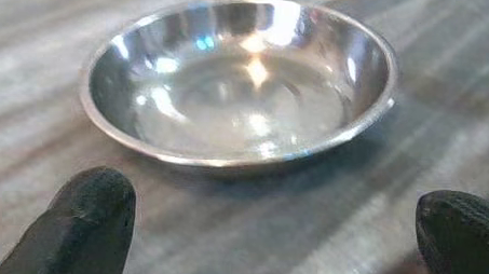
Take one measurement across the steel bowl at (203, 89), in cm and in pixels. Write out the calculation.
Physical size: about 14.7 cm
Edge pixels: (83, 103), (397, 67)
Size in the image = sqrt((397 - 83)^2 + (103 - 67)^2) = 316 px
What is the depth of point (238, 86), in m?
0.237
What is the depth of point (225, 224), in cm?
17.0
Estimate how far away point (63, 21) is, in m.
0.309
